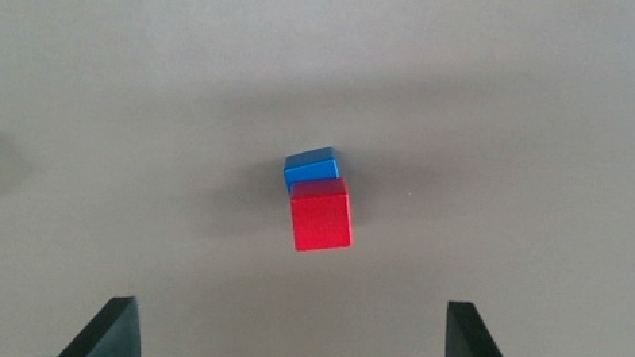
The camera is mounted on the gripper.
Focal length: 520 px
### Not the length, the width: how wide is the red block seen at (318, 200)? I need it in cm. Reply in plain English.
Roughly 4.8cm.

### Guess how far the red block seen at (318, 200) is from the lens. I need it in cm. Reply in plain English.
The camera is 44.2cm from the red block seen at (318, 200).

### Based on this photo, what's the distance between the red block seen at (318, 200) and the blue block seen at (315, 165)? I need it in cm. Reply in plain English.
It's about 5.3cm.

